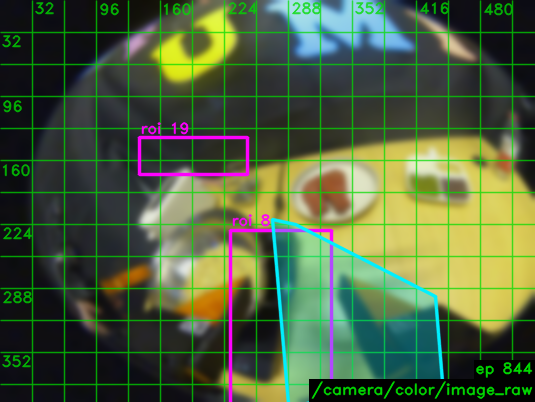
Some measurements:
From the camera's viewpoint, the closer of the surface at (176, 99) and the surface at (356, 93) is the surface at (356, 93).
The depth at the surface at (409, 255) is 216 mm.
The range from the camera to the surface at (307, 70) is 344 mm.
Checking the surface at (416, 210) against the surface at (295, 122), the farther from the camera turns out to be the surface at (295, 122).
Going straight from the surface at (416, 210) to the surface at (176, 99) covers 772 mm.
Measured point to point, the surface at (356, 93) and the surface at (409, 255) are 462 mm apart.
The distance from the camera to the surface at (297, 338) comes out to 208 mm.
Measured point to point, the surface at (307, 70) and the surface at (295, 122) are 185 mm apart.
